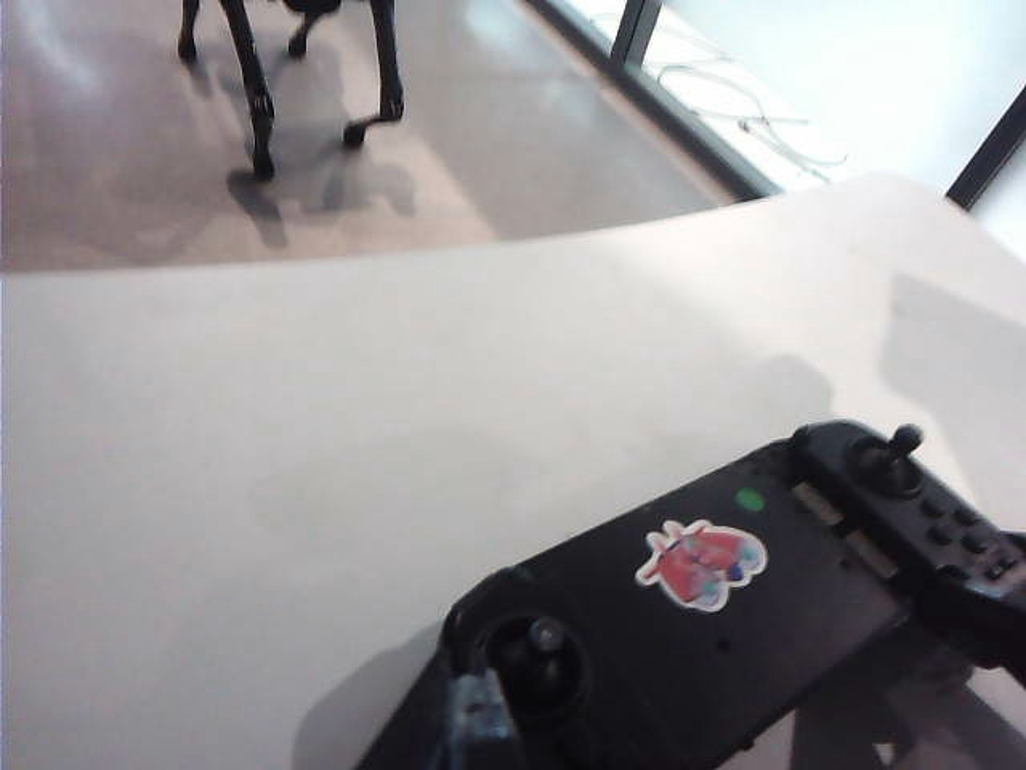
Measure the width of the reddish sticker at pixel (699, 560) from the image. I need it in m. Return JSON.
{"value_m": 0.035}
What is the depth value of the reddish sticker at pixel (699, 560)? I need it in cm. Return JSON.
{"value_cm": 25.6}
